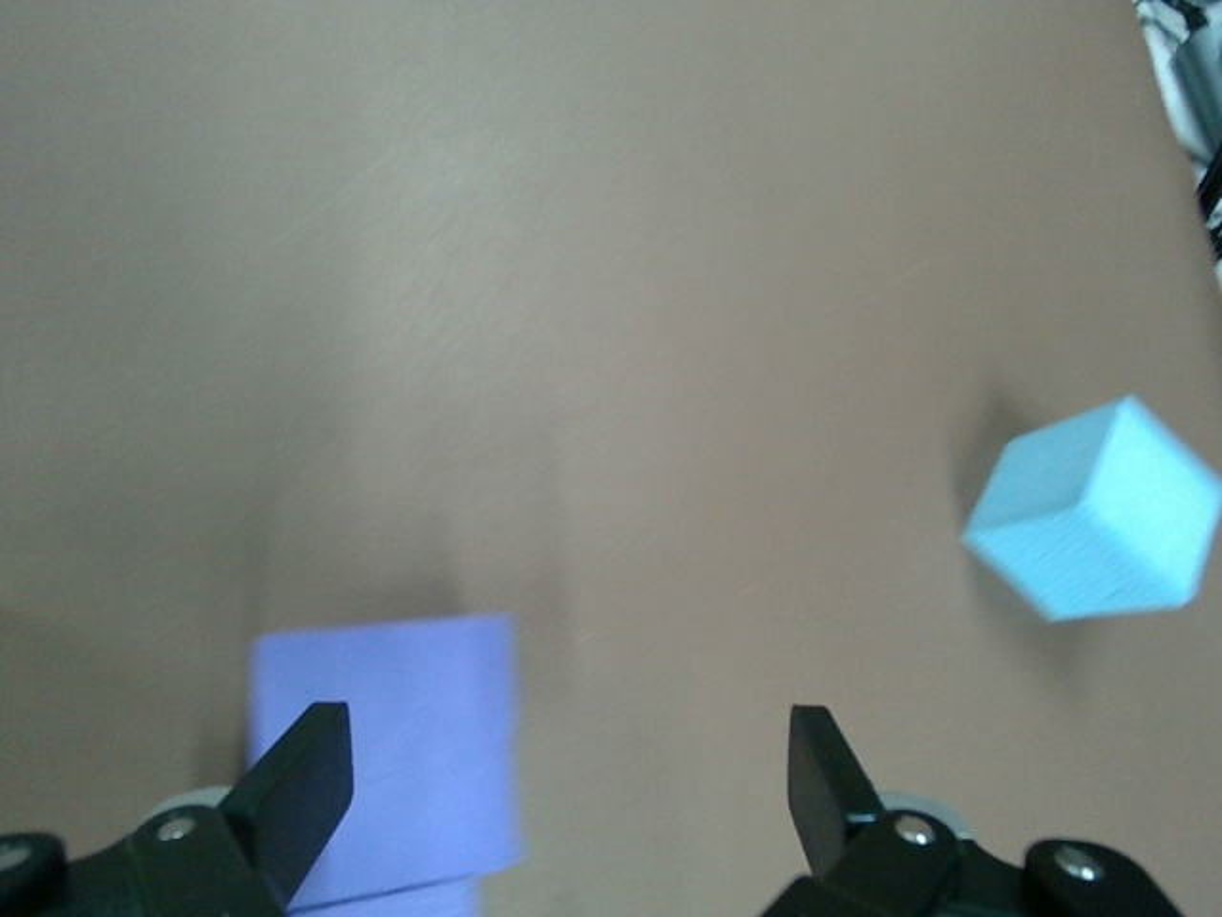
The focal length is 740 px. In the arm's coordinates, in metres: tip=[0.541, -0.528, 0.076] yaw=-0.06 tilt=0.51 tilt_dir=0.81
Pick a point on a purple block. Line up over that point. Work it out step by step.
Purple block: at (426, 686)
Where the gripper would land: (500, 730)
Offset right in the image ≈ -0.031 m
Offset up in the image ≈ 0.013 m
Image right, in the arm's axes = (cos(yaw), sin(yaw)) = (cos(-0.06), sin(-0.06)) = (0.998, -0.060)
Image up, in the arm's axes = (-sin(yaw), cos(yaw)) = (0.060, 0.998)
Move = offset right · image right + offset up · image up = -0.031 · (0.998, -0.060) + 0.013 · (0.060, 0.998) = (-0.030, 0.015) m
New position = tip + move = (0.541, -0.528) + (-0.030, 0.015) = (0.511, -0.513) m
Length of the move = √((-0.030)² + 0.015²) = 0.034 m
Lined up before the move (within 0.02 m)? 0.034 ≥ 0.02, so no
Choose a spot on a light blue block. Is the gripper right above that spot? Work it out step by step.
Light blue block: at (1096, 511)
Where the gripper would land: (500, 730)
Offset right in the image ≈ 0.211 m
Offset up in the image ≈ 0.074 m
Image right, in the arm's axes = (cos(yaw), sin(yaw)) = (cos(-0.06), sin(-0.06)) = (0.998, -0.060)
Image up, in the arm's axes = (-sin(yaw), cos(yaw)) = (0.060, 0.998)
Move = offset right · image right + offset up · image up = 0.211 · (0.998, -0.060) + 0.074 · (0.060, 0.998) = (0.215, 0.061) m
New position = tip + move = (0.541, -0.528) + (0.215, 0.061) = (0.756, -0.467) m
Length of the move = √(0.215² + 0.061²) = 0.223 m
Lined up (within 0.02 m)? 0.223 ≥ 0.02, so no
